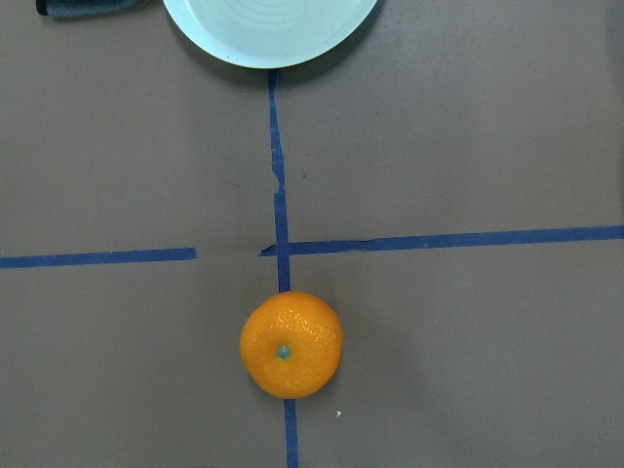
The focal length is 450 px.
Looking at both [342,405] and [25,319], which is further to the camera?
[25,319]

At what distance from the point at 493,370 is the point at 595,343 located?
7.6cm

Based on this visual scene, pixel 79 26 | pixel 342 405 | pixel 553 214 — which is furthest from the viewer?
pixel 79 26

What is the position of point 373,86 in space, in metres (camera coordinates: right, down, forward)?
(0.047, -0.114, 0.352)

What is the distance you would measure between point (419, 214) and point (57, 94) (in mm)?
323

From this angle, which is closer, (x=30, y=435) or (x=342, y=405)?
(x=342, y=405)

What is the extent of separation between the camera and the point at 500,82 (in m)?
0.339

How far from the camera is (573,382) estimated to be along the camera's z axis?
33.6cm

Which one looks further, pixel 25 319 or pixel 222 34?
pixel 25 319

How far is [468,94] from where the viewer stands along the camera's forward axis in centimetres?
34.2

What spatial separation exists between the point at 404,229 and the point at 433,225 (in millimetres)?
22

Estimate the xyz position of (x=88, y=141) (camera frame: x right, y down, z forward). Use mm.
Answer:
(-192, -77, 384)

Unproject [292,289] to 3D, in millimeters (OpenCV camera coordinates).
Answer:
(-16, 45, 362)

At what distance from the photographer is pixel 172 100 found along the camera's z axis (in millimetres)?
373

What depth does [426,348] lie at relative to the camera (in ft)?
1.145

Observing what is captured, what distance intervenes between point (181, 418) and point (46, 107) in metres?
0.290

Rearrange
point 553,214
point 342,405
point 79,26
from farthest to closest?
point 79,26
point 342,405
point 553,214

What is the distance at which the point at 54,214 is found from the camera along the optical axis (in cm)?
38.9

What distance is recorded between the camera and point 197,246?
372 mm

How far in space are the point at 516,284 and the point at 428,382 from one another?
0.101 meters

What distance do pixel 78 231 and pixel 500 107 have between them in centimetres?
35.8

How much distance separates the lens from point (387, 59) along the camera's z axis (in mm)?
350

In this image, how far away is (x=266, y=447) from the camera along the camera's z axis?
0.366 metres
